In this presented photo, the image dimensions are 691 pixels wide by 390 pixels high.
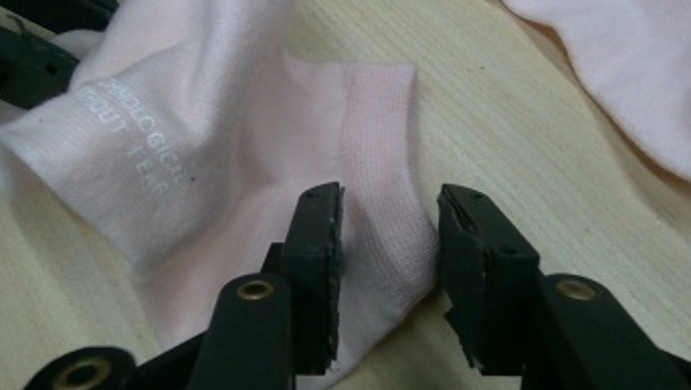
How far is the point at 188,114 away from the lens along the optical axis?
3.44 inches

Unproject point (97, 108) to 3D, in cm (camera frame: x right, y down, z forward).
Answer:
(-4.4, -1.6, 7.9)

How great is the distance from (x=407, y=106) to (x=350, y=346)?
66mm

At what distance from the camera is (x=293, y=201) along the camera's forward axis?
10.2 cm

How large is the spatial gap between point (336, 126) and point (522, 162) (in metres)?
0.053

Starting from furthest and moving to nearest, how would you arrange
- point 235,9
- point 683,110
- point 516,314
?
point 683,110 → point 235,9 → point 516,314

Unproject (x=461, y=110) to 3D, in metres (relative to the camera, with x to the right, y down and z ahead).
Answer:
(0.034, -0.025, 0.126)

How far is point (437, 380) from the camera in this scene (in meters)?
0.102

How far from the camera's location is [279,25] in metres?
0.103

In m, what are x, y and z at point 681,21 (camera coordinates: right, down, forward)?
(0.100, -0.052, 0.128)

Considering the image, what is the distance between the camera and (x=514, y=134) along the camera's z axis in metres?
0.122

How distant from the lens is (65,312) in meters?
0.113

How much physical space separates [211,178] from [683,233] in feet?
0.385

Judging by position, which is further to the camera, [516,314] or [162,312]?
[162,312]

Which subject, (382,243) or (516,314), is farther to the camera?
(382,243)

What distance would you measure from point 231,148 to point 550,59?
0.320 feet

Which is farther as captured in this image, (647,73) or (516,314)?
(647,73)

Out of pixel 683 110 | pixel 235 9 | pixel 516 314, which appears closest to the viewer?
pixel 516 314

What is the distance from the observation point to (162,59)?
9.1 cm

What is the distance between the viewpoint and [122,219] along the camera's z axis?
8.4 centimetres

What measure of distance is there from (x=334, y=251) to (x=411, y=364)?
0.141 feet

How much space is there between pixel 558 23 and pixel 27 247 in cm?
16.6

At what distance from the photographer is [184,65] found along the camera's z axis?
0.298 ft
